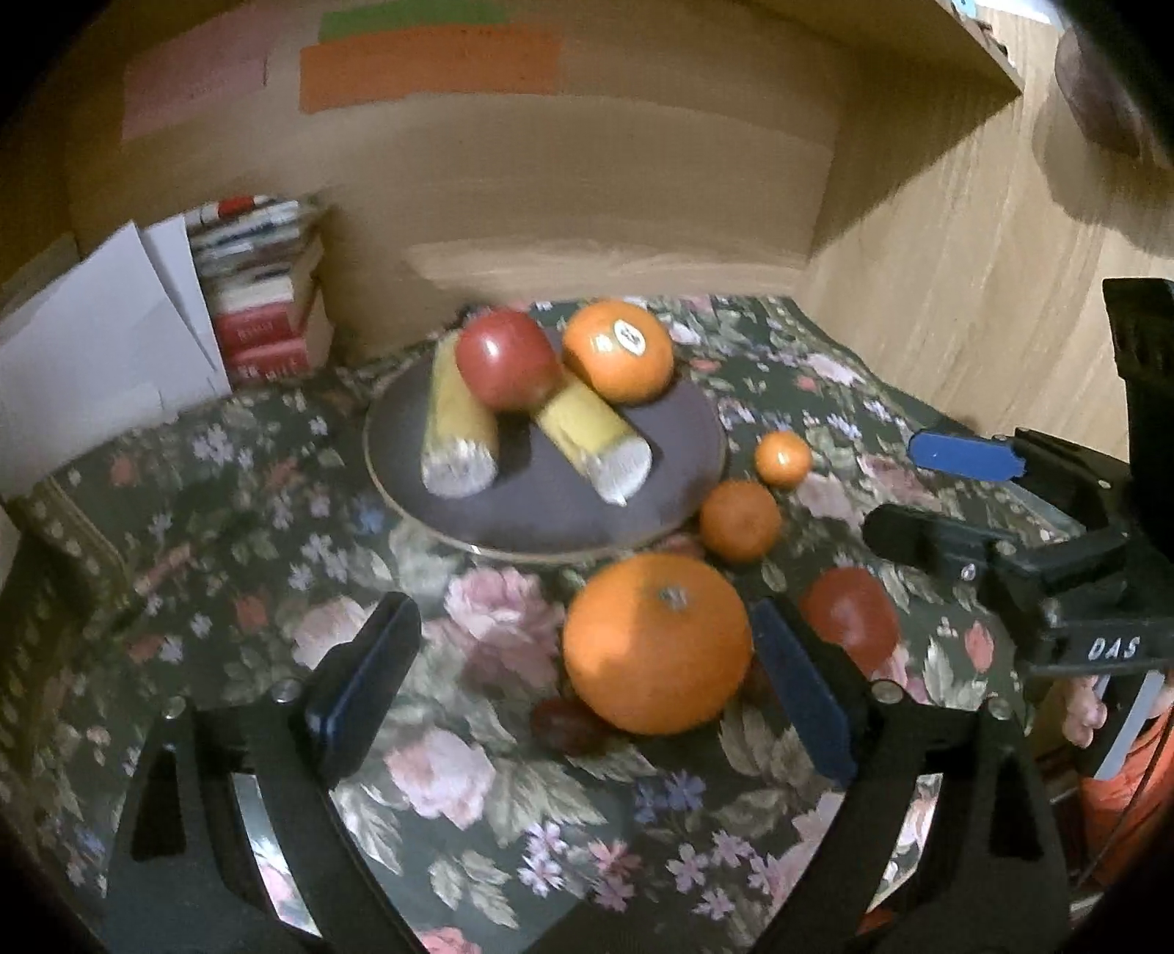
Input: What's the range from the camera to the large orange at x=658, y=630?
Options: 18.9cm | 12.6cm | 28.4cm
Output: 12.6cm
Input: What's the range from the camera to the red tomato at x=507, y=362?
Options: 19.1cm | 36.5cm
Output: 19.1cm
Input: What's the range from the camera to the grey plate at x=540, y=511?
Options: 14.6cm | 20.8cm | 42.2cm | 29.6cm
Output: 20.8cm
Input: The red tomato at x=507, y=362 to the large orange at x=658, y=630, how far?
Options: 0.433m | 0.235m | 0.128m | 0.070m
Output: 0.128m
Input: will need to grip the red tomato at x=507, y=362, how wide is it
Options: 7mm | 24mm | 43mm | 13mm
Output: 43mm
